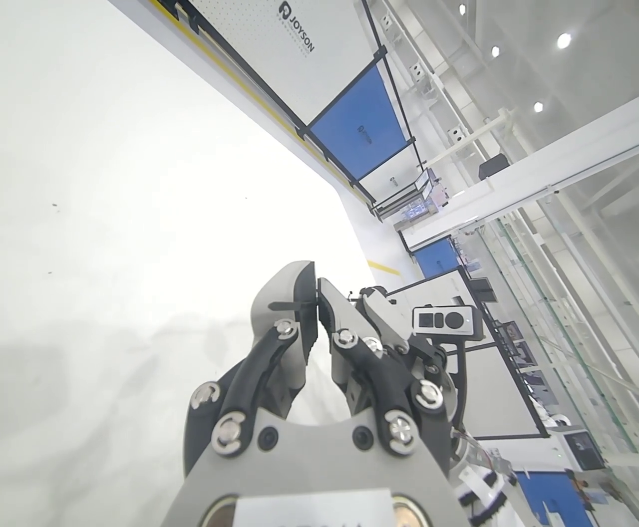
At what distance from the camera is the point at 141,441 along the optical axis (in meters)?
0.137

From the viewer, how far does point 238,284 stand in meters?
0.251

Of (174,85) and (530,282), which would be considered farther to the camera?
(530,282)

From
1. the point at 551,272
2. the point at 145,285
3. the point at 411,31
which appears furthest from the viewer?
the point at 411,31

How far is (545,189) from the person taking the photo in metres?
3.177

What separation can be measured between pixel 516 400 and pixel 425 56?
22.532ft

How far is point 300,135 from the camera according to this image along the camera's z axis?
7.429 ft

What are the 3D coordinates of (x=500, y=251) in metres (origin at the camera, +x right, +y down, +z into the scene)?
(3.883, -0.564, 4.738)

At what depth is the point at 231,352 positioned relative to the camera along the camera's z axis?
211 mm

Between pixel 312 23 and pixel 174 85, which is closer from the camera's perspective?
pixel 174 85

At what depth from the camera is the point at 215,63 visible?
56.79 inches

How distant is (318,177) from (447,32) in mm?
6691

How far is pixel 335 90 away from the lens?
2.005 meters

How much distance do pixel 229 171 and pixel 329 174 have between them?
2577 millimetres

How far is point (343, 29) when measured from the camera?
160.1 cm

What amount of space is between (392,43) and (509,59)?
100.84 inches

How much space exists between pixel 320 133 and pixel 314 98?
38.5 centimetres

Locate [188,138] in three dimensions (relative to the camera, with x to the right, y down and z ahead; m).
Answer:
(-0.157, -0.170, 0.274)

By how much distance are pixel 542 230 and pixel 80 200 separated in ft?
20.882

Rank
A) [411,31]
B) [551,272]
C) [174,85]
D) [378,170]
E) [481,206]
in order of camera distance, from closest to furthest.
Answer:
[174,85] → [378,170] → [481,206] → [551,272] → [411,31]

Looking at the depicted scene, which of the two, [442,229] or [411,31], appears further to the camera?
[411,31]

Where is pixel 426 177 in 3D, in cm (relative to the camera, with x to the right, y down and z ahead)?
(171.0, -156.4, 349.5)

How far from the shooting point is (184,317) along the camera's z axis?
190mm
